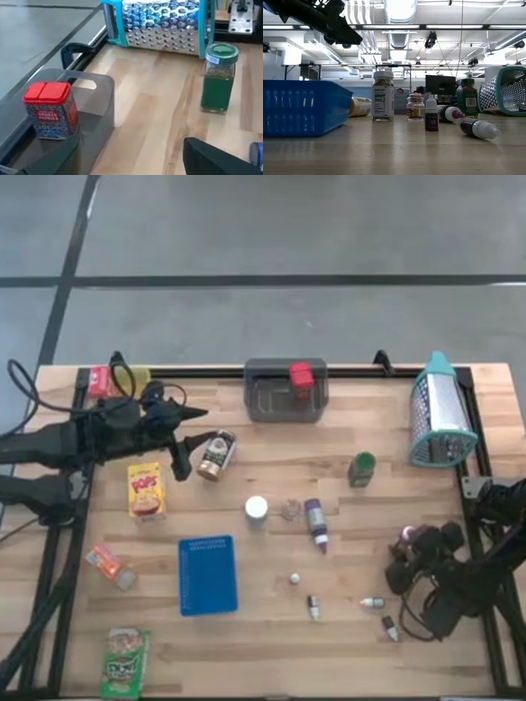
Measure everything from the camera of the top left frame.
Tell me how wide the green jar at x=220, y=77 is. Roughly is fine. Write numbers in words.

four centimetres

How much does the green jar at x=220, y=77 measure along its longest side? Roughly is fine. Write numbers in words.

eleven centimetres

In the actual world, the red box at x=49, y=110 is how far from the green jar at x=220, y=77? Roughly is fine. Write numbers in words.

twenty-six centimetres

